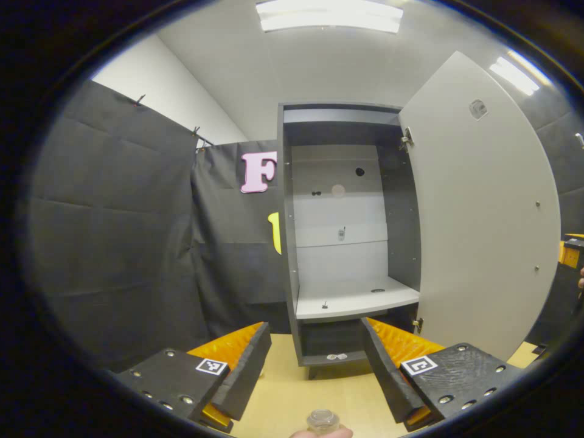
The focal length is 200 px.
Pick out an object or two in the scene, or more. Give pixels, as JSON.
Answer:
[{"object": "dark cabinet", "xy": [292, 256]}, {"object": "small clear glass bottle", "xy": [323, 419]}, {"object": "light wooden table", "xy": [299, 398]}]

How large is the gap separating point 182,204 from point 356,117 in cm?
120.3

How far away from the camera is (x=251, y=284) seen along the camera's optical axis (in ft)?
3.848

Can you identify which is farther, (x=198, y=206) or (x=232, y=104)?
(x=232, y=104)

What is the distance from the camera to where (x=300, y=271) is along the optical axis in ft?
2.717

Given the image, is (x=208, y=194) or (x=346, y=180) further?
(x=208, y=194)

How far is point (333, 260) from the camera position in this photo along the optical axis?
828 mm

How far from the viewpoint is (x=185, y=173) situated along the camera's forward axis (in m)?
1.271

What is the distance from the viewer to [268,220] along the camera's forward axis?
128.7 cm

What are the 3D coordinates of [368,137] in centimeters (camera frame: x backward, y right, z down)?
(-65.4, 28.6, -36.1)

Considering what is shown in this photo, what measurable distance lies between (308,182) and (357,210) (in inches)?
10.49

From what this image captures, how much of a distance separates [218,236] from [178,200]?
40.0 cm

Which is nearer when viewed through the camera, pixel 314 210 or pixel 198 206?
pixel 314 210

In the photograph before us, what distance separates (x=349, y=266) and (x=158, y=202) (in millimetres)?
1155

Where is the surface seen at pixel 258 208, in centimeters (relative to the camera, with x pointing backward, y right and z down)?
(-130.8, -22.6, -8.2)

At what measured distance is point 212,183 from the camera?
4.358ft

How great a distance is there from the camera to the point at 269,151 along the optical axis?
1424 mm

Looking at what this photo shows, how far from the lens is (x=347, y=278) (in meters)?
0.818
